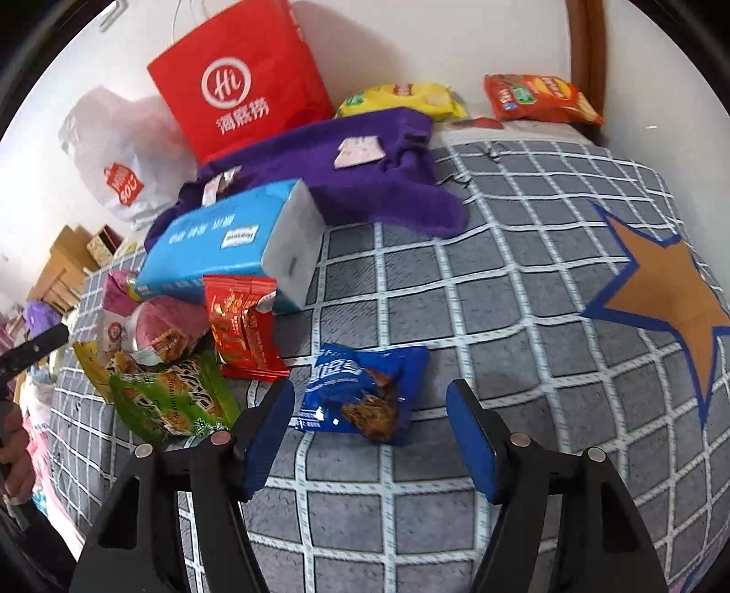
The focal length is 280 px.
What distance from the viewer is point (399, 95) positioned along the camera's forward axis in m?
0.319

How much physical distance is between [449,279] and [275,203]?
12.2cm

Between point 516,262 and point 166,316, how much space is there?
236mm

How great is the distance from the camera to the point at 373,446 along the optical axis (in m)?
0.124

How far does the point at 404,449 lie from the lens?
0.392ft

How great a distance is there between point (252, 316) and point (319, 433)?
73 millimetres

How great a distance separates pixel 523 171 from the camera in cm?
21.6

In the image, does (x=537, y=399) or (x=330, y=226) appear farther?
(x=330, y=226)

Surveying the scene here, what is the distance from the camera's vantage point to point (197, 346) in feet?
0.630

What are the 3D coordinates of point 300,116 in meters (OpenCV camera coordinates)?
(-0.100, -0.277, 0.322)

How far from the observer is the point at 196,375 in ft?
0.494

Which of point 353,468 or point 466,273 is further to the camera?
point 466,273

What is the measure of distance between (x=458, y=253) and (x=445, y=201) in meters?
0.041

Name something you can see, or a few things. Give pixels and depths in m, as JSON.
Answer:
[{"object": "yellow chip bag", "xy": [402, 98], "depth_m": 0.315}, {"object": "grey checked bedcover", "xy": [502, 292], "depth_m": 0.155}, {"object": "orange chip bag", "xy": [539, 98], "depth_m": 0.272}, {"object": "green packet", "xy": [174, 402], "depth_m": 0.125}, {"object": "red packet", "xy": [242, 329], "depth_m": 0.147}]

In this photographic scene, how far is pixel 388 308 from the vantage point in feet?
0.561

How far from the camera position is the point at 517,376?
0.126 m

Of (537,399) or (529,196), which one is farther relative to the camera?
(529,196)

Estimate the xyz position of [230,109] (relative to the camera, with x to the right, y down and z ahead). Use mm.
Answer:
(-211, -301, 303)
